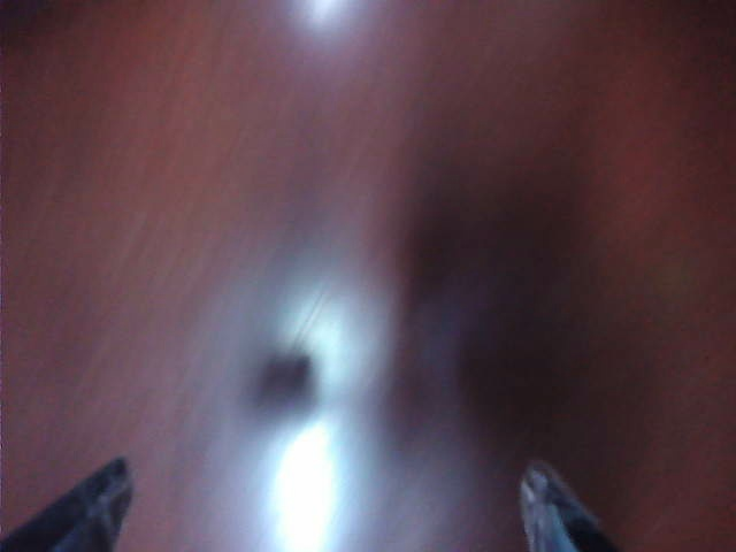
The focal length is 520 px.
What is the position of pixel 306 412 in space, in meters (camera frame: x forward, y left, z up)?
(0.208, 0.028, -0.054)

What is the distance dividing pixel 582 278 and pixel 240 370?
14.1 centimetres

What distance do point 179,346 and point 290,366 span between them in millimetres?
45

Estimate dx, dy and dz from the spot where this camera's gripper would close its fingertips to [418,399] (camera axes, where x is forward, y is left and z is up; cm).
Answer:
(9.3, -2.7, -0.4)

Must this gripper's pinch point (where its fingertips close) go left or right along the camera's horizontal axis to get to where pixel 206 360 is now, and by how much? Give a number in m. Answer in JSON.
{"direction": "left", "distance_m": 0.058}

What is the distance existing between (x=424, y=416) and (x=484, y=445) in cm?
2.6

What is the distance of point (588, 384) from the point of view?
0.205m

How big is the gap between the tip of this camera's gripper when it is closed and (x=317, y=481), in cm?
10.1

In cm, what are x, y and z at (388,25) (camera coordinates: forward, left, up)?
(20.6, -0.5, 10.0)

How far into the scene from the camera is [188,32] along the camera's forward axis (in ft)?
0.689

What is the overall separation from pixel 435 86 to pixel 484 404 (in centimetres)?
12.7

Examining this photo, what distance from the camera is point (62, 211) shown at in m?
0.213

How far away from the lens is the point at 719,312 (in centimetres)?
20.4

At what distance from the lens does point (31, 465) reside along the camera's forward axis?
0.210m

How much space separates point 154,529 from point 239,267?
0.110m

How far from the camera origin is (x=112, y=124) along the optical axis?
21.2 cm

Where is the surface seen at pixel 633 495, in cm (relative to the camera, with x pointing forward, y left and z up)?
(20.4, -10.0, -8.4)

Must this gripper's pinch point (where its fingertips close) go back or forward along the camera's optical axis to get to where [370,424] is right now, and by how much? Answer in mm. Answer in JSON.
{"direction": "forward", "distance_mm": 93}

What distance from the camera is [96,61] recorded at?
212 millimetres

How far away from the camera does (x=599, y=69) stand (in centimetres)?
20.3

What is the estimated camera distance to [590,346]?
205 mm

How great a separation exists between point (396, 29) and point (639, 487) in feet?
0.666
